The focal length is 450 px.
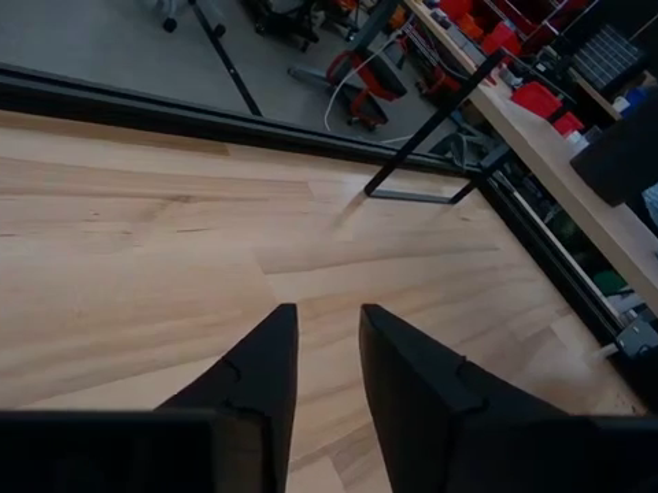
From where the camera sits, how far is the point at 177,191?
30.2cm

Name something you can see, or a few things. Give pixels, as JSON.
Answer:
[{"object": "shelf", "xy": [561, 151]}]

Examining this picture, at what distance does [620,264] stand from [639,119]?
0.14 metres

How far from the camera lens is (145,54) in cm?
189.3

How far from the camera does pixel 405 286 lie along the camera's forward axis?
412 mm

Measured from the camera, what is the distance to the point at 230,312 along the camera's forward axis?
267 mm

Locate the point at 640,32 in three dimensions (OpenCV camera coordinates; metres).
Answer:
(2.365, -1.637, 3.597)

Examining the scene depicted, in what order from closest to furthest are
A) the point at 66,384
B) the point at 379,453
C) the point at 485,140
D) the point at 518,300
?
the point at 66,384 → the point at 379,453 → the point at 518,300 → the point at 485,140

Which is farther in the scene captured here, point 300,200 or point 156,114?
point 300,200

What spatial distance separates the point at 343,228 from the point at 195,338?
200 mm

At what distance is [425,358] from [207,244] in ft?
0.77

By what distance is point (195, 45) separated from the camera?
2.21 m

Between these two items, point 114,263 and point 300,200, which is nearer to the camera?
point 114,263

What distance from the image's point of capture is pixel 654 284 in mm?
319

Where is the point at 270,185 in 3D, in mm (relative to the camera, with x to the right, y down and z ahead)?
(-51, -52, 378)

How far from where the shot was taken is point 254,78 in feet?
7.83

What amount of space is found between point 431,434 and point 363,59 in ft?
9.99

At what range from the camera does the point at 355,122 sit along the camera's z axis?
2.83 m
